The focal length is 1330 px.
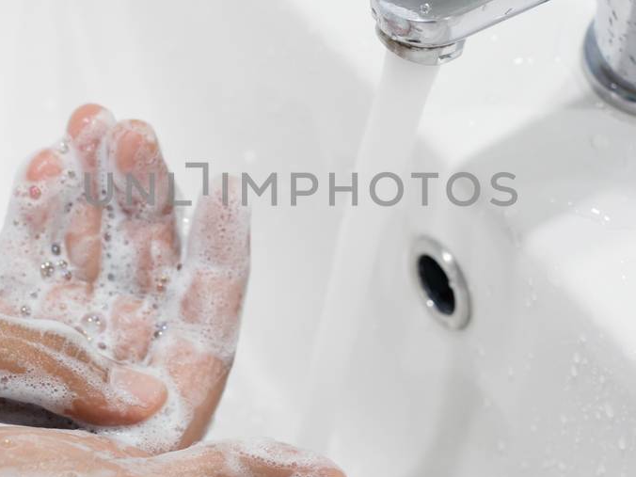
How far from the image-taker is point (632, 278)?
480 mm

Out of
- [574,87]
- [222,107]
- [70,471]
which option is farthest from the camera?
[222,107]

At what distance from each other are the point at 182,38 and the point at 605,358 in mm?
275

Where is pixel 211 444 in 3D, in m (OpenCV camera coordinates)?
(-0.04, 0.07, 0.47)

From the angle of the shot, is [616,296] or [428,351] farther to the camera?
[428,351]

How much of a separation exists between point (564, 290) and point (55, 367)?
193mm

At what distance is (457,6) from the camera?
1.37 ft

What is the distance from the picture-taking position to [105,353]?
550mm

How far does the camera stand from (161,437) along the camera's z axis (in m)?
0.53

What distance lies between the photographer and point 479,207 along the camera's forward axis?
51 centimetres

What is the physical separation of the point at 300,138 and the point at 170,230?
3.0 inches

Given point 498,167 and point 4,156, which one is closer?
point 498,167

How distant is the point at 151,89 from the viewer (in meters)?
0.67

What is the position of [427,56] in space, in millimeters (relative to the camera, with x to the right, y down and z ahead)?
(36, -59, 431)

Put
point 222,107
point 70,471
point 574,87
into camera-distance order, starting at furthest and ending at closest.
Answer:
point 222,107, point 574,87, point 70,471

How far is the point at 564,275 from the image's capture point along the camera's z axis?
484 millimetres

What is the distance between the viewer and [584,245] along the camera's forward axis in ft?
1.60

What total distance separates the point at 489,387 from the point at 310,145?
135 mm

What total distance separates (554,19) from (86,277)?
0.74 ft

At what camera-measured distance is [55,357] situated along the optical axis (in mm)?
507

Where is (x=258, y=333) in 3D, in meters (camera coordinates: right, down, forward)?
(-0.03, 0.05, 0.67)

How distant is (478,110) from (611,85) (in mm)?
53

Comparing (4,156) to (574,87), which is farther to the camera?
(4,156)
